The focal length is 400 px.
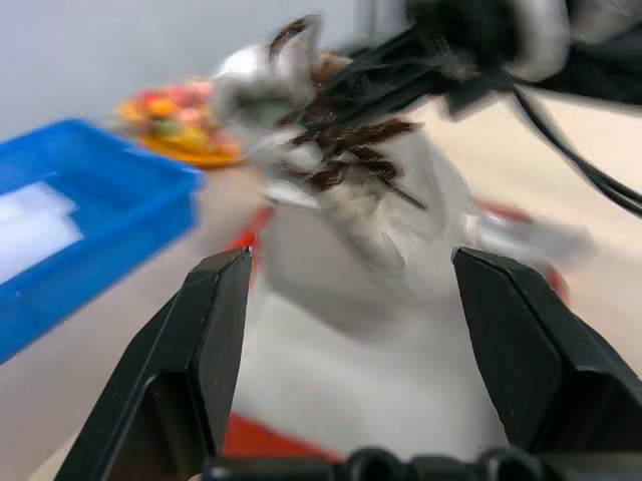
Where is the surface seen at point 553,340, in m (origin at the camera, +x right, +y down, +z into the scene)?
(0.038, 0.016, 0.063)

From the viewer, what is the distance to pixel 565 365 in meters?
0.060

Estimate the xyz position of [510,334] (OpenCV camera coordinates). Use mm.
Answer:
(36, 17, 73)

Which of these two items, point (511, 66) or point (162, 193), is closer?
point (511, 66)

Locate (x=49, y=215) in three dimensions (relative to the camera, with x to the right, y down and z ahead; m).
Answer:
(-0.256, -0.024, 0.371)

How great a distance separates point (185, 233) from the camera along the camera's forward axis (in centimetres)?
37.3

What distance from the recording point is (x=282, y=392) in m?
0.252

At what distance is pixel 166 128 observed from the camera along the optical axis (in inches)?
18.35

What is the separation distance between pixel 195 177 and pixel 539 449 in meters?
0.330

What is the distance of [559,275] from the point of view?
32.4 cm

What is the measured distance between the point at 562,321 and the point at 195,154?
1.460 ft

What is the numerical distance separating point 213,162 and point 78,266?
194 mm

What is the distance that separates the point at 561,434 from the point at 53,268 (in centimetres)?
31.0

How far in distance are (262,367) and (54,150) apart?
358 mm

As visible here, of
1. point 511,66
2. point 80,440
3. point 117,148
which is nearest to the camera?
point 80,440

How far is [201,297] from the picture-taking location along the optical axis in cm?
7.1

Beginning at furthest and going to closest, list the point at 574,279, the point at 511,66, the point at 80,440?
1. the point at 574,279
2. the point at 511,66
3. the point at 80,440

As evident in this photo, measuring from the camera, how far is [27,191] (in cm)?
41.2

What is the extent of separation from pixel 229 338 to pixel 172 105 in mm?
465

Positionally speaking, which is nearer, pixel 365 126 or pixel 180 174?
pixel 365 126

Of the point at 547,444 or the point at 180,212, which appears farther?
the point at 180,212

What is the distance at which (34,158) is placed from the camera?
422mm

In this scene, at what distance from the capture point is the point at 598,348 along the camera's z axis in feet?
0.202
